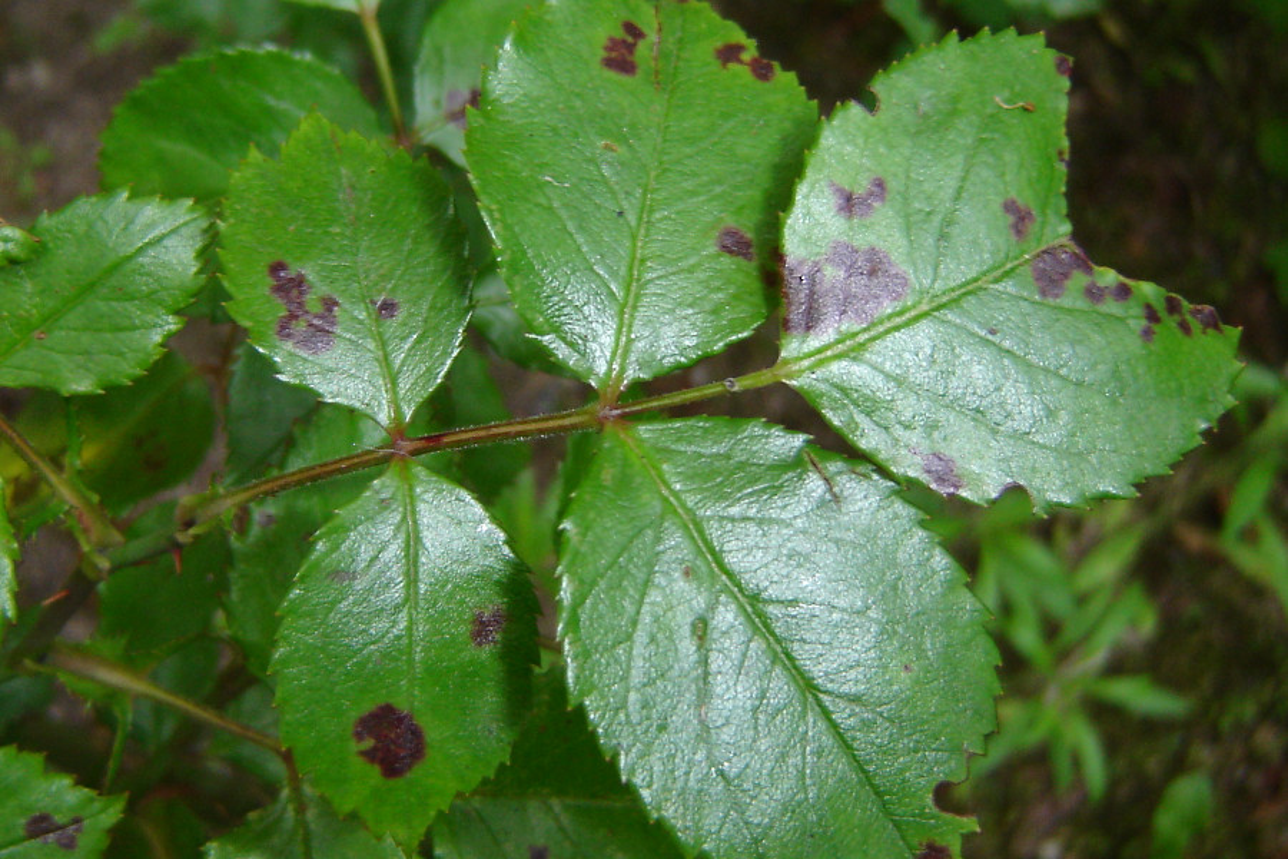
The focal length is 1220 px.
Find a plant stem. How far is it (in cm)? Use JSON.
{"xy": [146, 690], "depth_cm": 11.5}
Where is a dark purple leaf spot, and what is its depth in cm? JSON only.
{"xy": [840, 288], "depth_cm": 10.6}
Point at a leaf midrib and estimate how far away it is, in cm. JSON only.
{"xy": [903, 317], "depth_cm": 10.5}
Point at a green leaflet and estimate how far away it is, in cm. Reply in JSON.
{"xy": [982, 295], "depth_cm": 10.6}
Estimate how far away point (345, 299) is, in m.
0.106
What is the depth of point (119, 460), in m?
0.130
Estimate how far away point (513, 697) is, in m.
0.102
